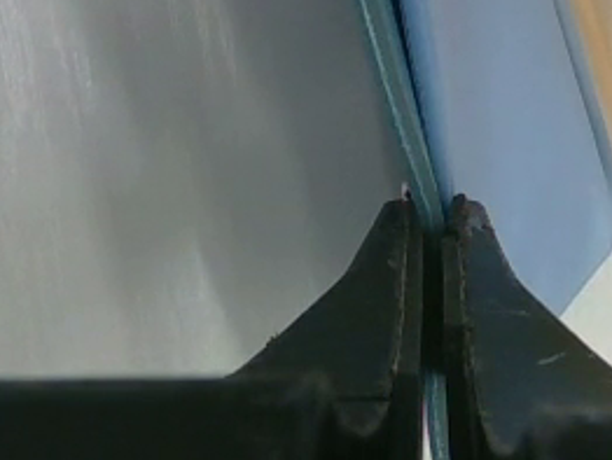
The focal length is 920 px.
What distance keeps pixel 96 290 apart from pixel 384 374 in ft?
0.308

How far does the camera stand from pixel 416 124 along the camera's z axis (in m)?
0.154

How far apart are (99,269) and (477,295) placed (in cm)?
8.2

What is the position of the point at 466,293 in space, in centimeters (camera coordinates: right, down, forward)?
(1.8, 0.7, 10.1)

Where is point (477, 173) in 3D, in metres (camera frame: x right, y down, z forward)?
(0.031, -0.010, 0.163)

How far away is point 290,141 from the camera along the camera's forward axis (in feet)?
0.566

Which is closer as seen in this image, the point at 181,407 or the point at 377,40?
the point at 181,407

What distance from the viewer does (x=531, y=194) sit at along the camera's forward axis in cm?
17.4

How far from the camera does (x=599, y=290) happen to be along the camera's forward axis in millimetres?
217

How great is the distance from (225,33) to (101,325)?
0.180 ft

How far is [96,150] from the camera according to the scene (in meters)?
0.158

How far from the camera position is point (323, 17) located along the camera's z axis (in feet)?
0.553

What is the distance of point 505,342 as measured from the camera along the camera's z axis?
8.8 centimetres

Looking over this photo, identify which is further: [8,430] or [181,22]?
[181,22]

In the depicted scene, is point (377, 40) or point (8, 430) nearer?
point (8, 430)

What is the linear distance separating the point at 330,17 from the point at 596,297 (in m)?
0.099

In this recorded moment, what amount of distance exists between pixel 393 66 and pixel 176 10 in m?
0.038

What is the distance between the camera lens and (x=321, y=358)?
8.6 centimetres

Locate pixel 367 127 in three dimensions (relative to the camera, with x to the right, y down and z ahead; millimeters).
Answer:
(12, -20, 179)

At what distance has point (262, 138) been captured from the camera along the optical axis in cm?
17.0
